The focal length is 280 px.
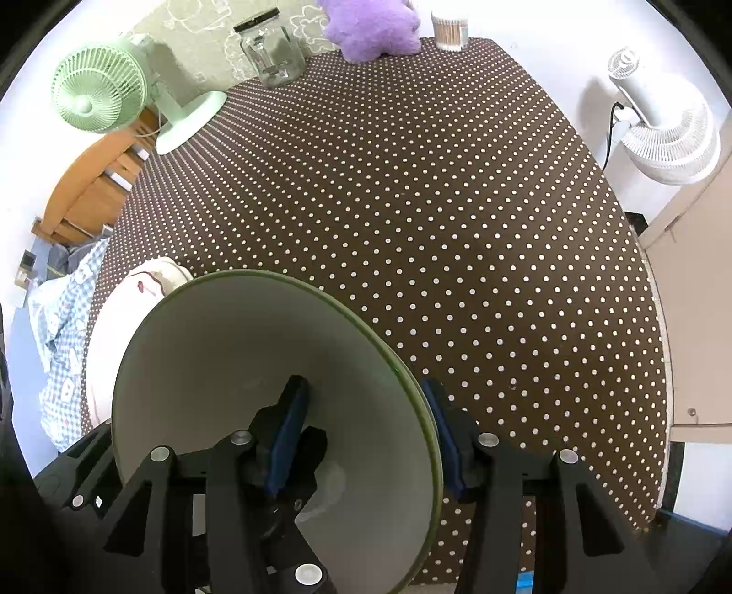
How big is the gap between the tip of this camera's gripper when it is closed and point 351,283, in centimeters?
9.1

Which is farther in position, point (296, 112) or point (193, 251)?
point (296, 112)

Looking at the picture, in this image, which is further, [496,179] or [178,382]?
[496,179]

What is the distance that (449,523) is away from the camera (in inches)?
5.43

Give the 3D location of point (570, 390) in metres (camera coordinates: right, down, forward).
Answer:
(0.137, 0.052, 0.144)

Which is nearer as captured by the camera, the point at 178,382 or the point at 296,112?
the point at 178,382

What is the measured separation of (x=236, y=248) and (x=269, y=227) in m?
0.04

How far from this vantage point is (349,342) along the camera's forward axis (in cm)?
7.7

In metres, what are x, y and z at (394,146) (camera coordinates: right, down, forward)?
(0.029, -0.156, 0.230)

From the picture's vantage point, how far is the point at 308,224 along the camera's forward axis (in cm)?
22.3

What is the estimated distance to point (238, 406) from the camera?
0.383 feet

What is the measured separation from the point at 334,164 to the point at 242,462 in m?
0.25

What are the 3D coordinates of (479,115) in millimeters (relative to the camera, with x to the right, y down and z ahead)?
(121, -206, 223)

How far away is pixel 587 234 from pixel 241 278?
24.1 cm

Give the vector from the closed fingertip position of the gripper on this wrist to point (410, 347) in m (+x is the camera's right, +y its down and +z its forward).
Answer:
(0.029, -0.014, 0.048)

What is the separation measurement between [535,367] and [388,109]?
0.940ft

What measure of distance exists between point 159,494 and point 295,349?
0.07 m

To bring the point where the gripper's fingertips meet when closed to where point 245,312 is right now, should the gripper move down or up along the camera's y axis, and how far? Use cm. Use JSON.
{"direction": "up", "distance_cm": 3.7}

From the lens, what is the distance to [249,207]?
0.25m

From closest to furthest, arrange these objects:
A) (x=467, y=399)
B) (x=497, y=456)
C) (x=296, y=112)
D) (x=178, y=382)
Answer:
(x=497, y=456) → (x=178, y=382) → (x=467, y=399) → (x=296, y=112)

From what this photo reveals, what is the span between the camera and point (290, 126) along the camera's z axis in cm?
27.9

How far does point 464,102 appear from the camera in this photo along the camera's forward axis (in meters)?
0.23

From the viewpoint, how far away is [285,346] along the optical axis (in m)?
0.10

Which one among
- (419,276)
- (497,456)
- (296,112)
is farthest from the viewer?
(296,112)

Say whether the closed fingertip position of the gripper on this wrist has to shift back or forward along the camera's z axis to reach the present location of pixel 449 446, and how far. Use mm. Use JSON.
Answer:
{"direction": "back", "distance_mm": 57}

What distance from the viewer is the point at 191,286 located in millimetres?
86

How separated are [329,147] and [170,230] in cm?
21.4
